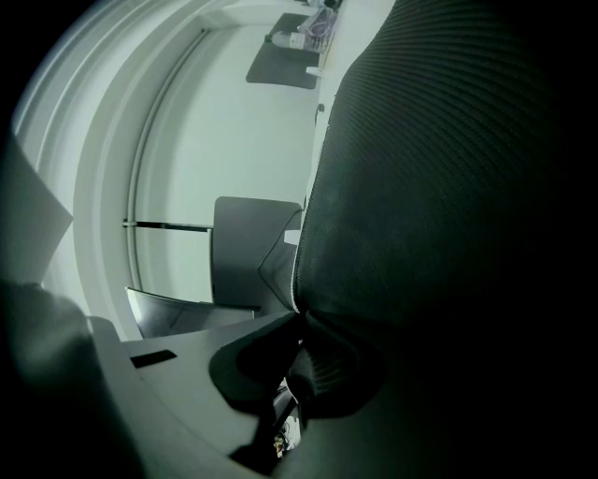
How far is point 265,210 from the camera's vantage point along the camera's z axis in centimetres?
36.2

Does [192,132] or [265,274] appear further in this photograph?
[192,132]

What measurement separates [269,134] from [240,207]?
1.629ft

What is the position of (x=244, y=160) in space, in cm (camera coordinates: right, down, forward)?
(-27.0, -39.1, 59.8)

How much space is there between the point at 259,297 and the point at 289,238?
0.196m

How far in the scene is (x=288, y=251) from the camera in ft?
1.271

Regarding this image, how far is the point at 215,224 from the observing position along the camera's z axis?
13.78 inches

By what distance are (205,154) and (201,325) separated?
75.1 centimetres

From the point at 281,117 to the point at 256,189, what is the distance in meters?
0.404

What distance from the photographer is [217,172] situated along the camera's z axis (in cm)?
59.2

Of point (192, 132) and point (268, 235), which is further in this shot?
point (192, 132)

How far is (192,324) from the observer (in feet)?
0.799

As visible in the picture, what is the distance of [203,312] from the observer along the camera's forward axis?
246 mm

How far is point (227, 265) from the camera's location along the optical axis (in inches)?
14.43

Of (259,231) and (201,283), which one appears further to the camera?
(201,283)

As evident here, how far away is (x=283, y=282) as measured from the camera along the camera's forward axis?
1.309 feet

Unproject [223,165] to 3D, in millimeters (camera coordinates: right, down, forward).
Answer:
(-374, -374, 590)

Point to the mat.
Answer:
(439, 168)
